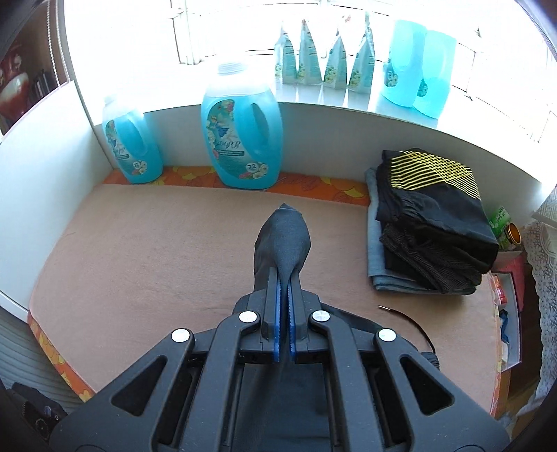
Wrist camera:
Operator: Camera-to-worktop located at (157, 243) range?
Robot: About 15.2 inches.
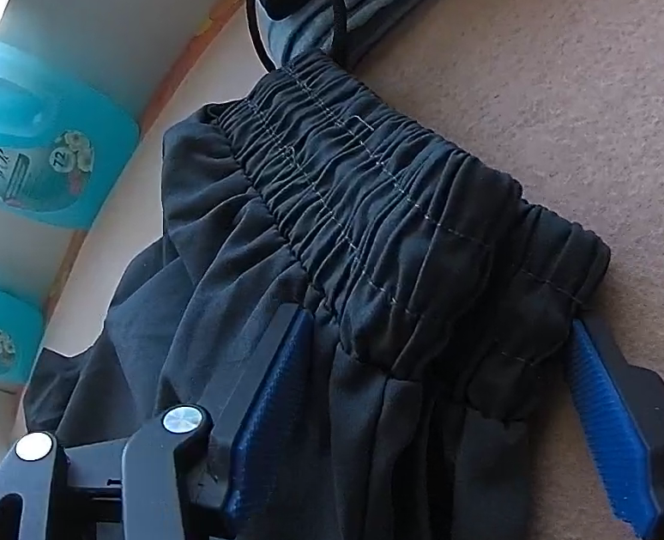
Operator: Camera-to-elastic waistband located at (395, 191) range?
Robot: About 5.0 inches.
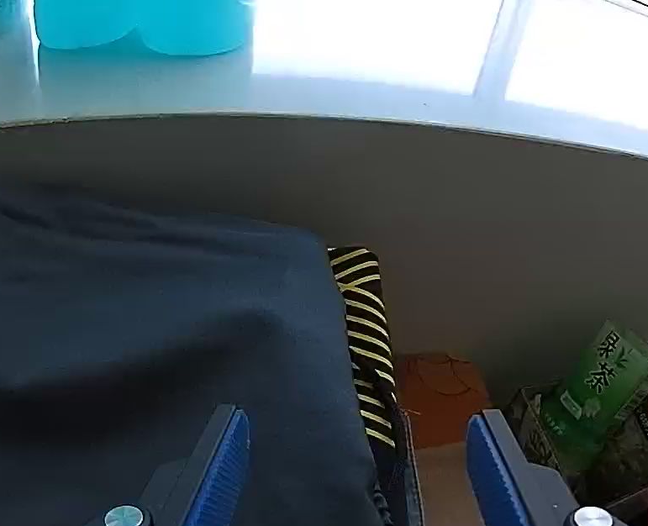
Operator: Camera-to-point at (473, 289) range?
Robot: About 12.7 inches.
